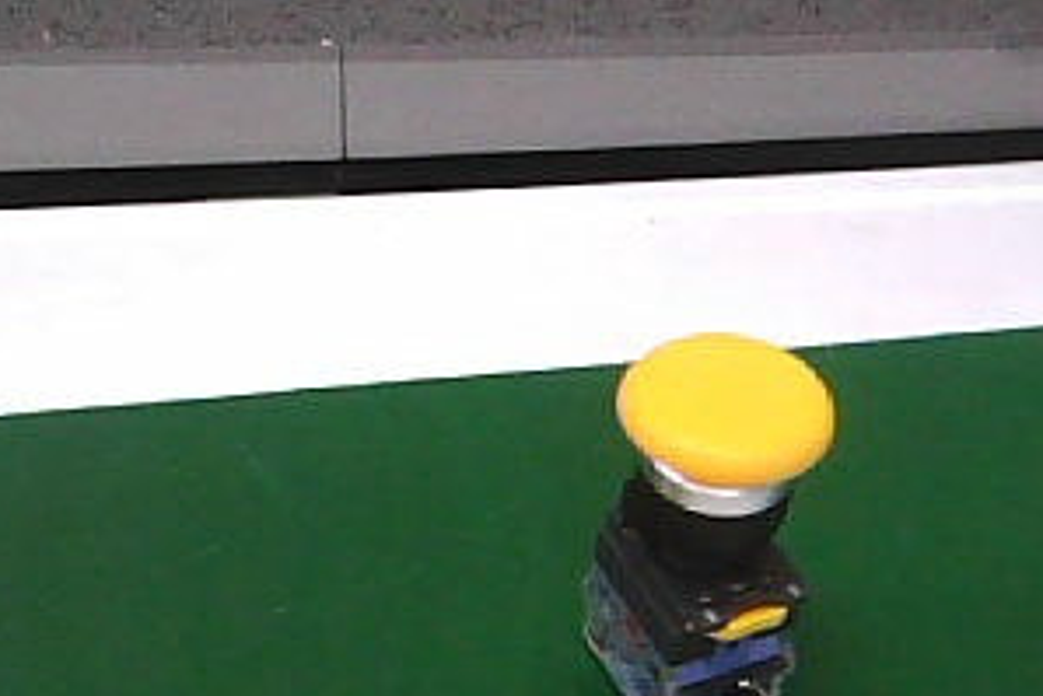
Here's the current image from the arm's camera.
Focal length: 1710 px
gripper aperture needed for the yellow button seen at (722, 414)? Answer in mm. 37 millimeters
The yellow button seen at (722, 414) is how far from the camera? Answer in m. 0.287 meters
